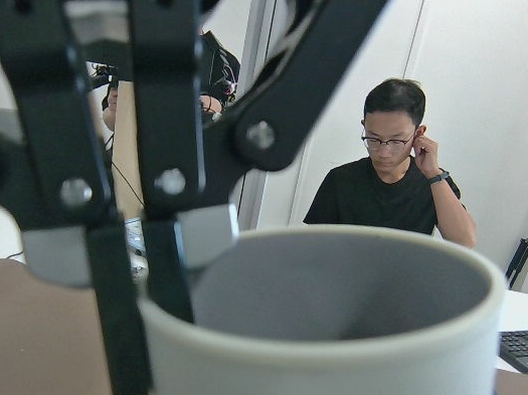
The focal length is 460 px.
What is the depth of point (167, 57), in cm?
9.0
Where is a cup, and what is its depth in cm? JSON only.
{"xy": [338, 354], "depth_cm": 7.7}
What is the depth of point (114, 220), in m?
0.098
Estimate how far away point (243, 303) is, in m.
0.145
